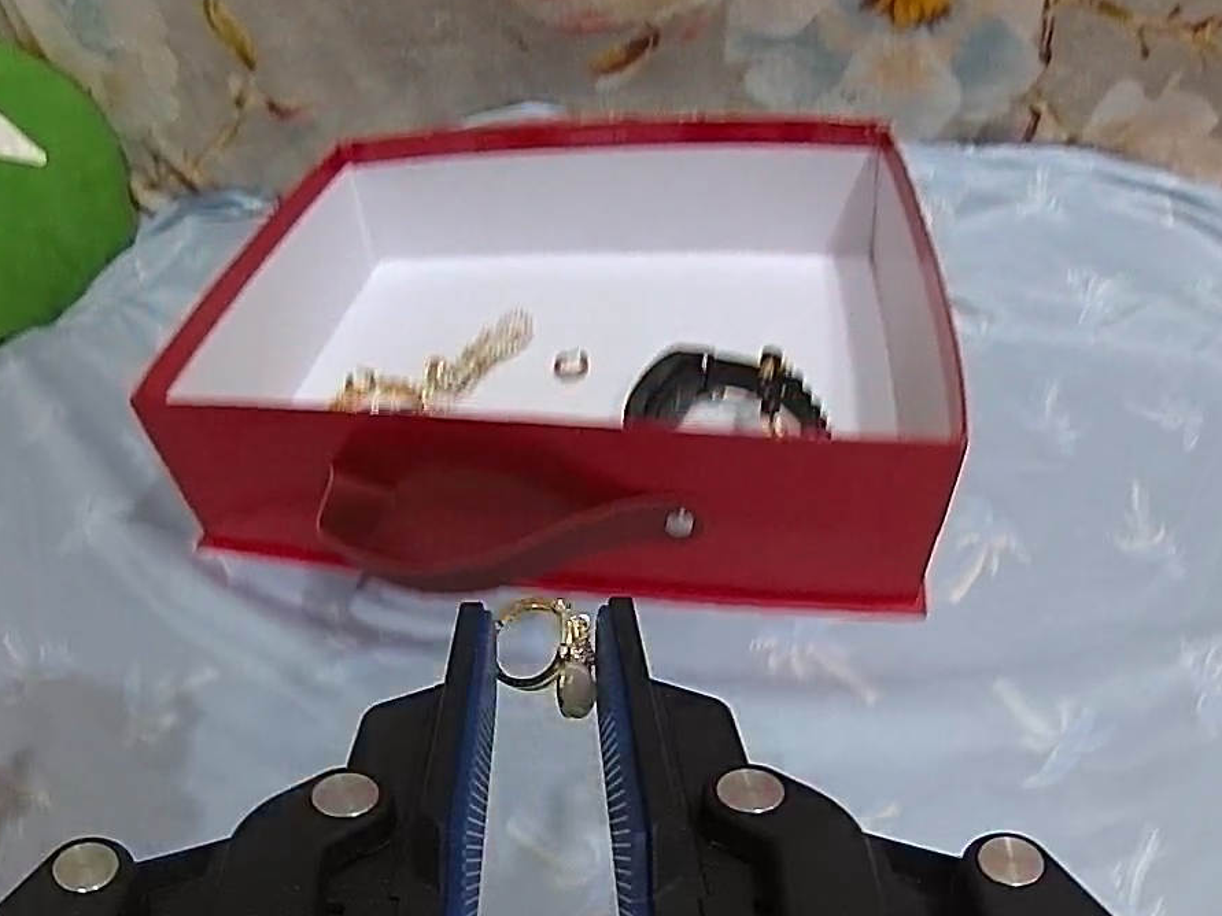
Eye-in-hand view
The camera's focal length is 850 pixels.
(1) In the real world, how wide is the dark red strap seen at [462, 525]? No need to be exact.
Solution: Around 4 centimeters.
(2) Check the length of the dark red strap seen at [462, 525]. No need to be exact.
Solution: Around 13 centimeters.
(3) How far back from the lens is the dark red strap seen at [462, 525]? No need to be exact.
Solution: Around 32 centimeters.
